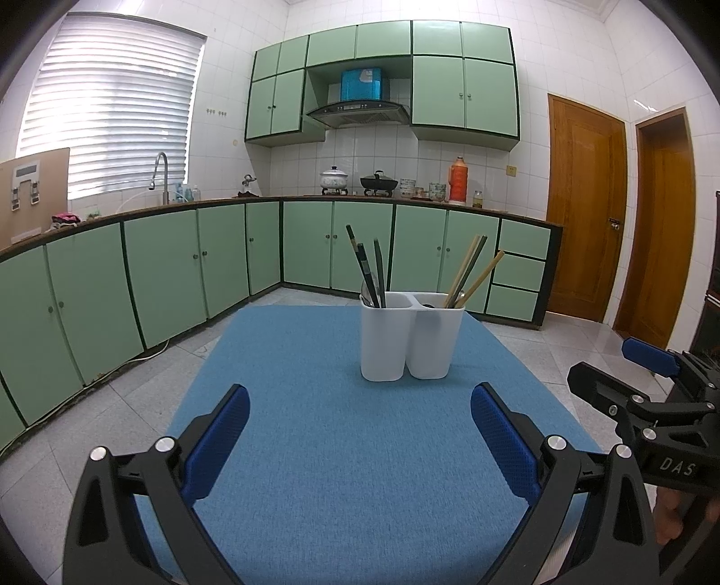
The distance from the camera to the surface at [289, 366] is 0.4 meters.
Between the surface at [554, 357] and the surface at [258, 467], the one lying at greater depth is the surface at [554, 357].
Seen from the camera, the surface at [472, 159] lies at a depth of 1.9 meters.
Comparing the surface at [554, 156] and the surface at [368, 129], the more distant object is the surface at [368, 129].
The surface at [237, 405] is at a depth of 0.1 meters.
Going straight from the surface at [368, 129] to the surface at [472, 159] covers 1.0 meters.
